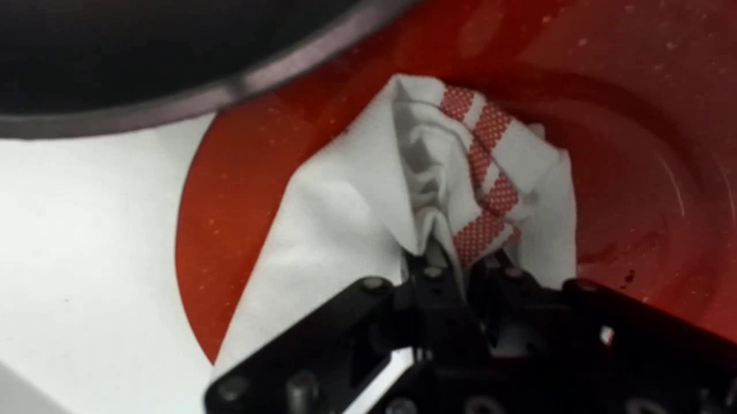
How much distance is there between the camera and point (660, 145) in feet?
0.528

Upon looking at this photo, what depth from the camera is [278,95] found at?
156mm

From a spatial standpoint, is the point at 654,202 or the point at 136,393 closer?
the point at 654,202

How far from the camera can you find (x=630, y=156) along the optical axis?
164 mm

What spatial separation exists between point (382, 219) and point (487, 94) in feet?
0.199

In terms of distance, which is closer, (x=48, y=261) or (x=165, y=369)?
(x=48, y=261)

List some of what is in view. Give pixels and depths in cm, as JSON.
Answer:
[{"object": "cloth", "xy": [340, 230], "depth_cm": 15.6}]

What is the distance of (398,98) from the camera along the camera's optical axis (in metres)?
0.149

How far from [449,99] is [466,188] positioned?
0.105ft

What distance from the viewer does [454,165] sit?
0.478ft

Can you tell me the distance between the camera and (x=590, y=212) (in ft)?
0.579

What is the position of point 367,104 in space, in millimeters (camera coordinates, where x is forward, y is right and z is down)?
(157, -1, -38)

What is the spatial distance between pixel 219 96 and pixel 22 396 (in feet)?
0.866

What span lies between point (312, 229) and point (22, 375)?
0.721 ft

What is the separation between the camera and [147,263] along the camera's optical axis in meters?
0.199

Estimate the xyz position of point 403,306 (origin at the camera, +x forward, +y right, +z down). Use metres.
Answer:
(0.123, 0.010, 0.029)

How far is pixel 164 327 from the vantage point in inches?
8.70

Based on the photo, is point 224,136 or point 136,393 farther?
point 136,393
